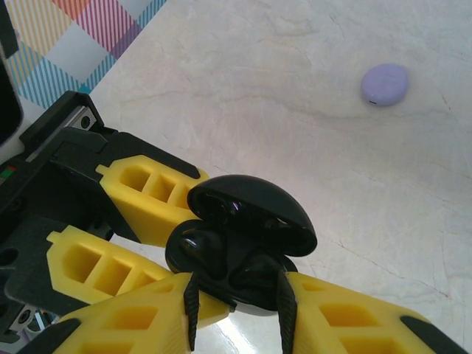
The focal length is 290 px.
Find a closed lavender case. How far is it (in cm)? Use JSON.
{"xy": [384, 83], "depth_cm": 32.6}
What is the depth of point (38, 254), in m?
0.09
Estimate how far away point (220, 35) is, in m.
0.48
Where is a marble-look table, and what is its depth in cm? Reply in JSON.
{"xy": [355, 184], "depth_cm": 32.2}
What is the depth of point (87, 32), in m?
0.56
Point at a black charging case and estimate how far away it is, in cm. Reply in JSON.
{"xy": [247, 214], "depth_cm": 9.9}
